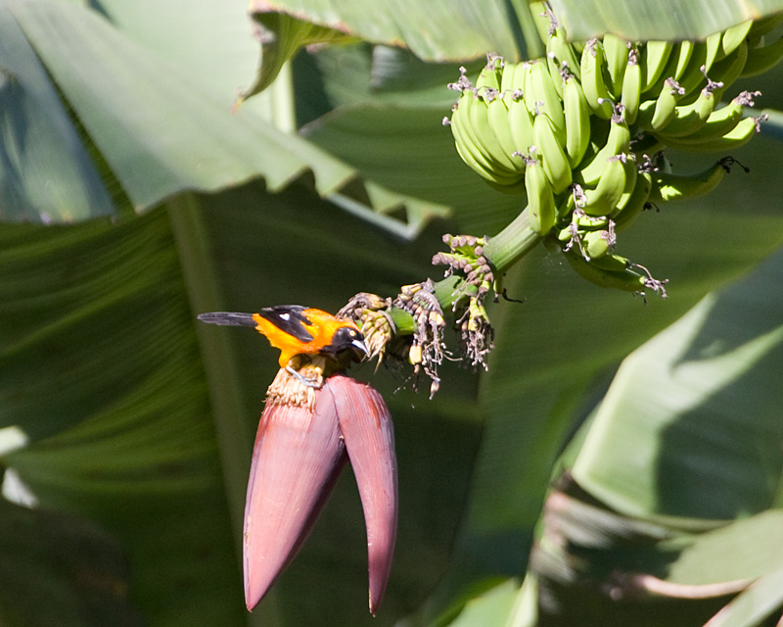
The overall length of the bird at [300, 332] works out to 0.17 meters.
The camera depth at the banana stem is 1.32 meters.
The banana stem has a width of 0.04 meters.
The true width of the bird at [300, 332] is 0.07 meters.
